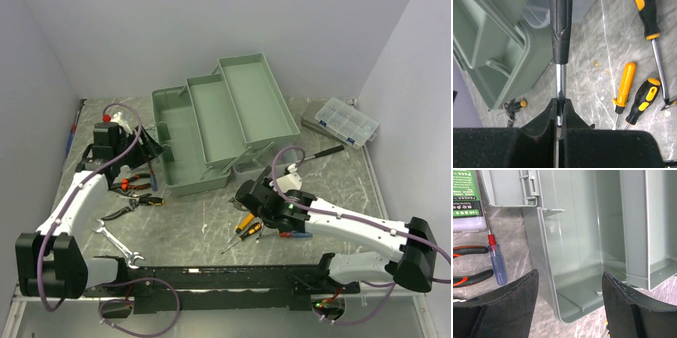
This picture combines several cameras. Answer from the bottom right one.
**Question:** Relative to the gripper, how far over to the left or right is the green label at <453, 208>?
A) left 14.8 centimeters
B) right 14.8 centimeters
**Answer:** A

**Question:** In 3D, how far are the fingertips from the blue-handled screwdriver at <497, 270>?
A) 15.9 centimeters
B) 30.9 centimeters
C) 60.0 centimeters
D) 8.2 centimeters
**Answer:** A

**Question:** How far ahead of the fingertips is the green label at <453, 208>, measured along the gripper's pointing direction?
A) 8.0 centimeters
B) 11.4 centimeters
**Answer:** A

